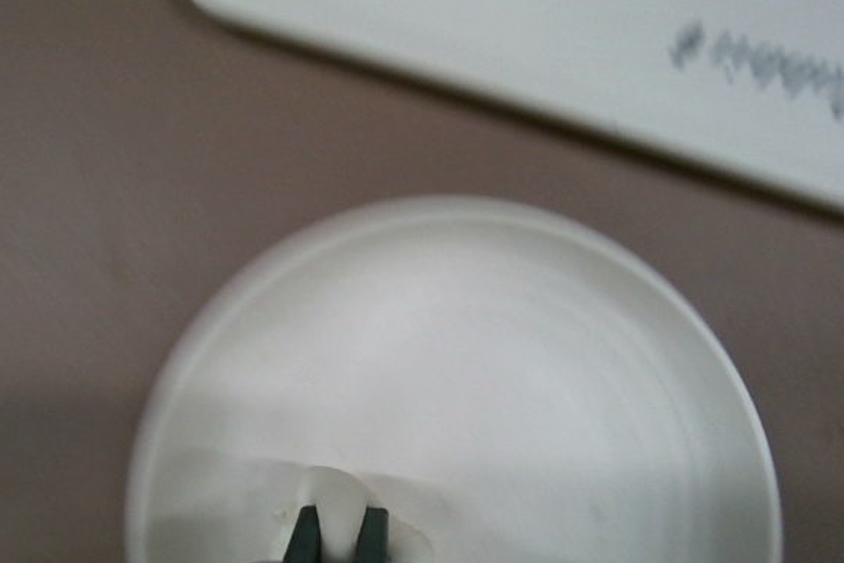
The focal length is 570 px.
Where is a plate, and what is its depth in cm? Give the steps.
Location: (522, 393)
Edge pixels: (168, 363), (775, 484)
Size in the image = sqrt((775 - 168)^2 + (484 - 363)^2) = 619 px
True size ≈ 19.7 cm
Distance from the camera = focal length * true size / size in the image = 570 * 19.7 / 619 = 18.1 cm
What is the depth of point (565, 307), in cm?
19.3
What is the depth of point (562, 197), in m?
0.202
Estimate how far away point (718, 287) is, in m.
0.200
